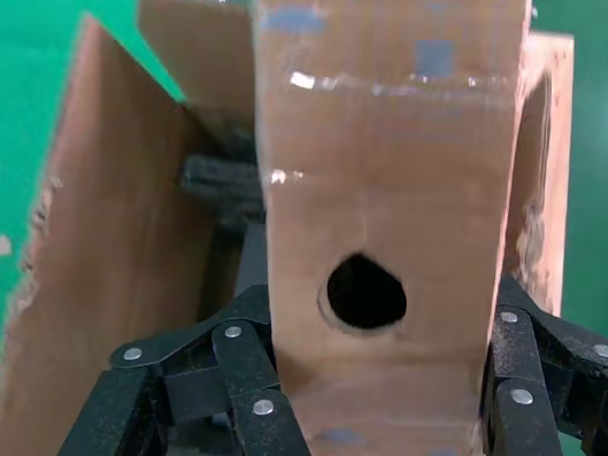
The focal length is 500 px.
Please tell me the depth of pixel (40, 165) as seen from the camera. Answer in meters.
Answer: 0.53 m
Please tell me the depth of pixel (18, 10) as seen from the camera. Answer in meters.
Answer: 0.54 m
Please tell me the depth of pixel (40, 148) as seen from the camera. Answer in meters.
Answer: 0.53 m
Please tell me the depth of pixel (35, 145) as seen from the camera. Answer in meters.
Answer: 0.53 m
